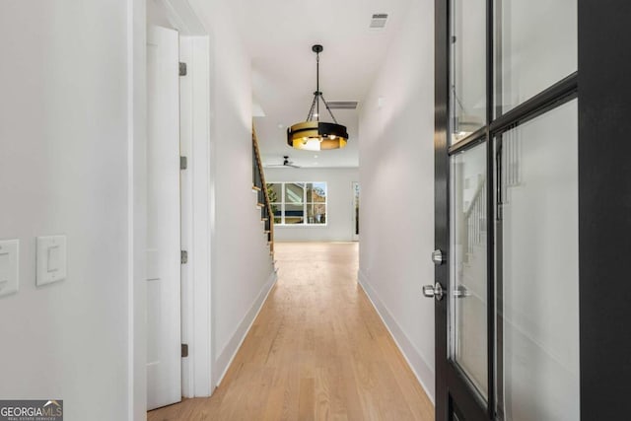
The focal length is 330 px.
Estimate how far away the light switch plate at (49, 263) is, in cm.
81.7
